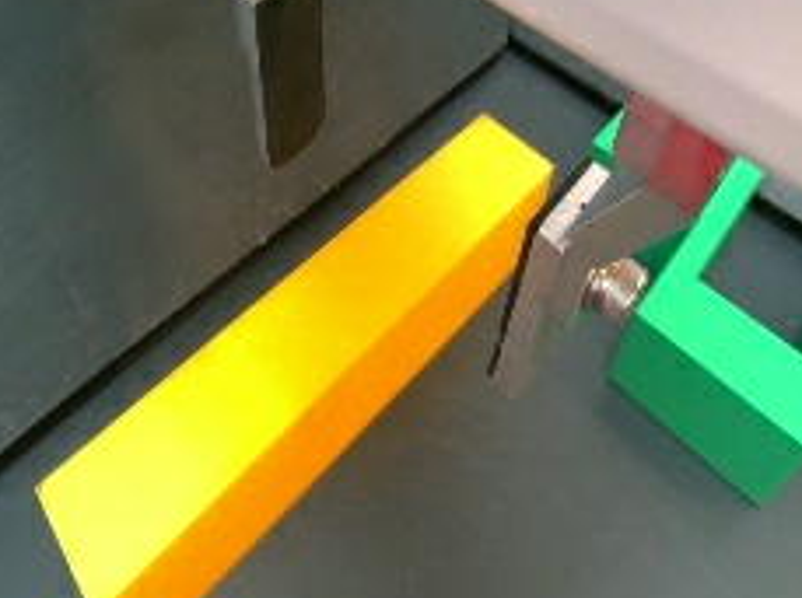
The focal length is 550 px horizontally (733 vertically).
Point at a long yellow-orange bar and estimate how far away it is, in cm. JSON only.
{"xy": [169, 498], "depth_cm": 15.3}
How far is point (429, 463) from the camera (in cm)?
19.9
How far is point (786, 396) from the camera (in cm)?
17.6
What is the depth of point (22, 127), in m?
0.192
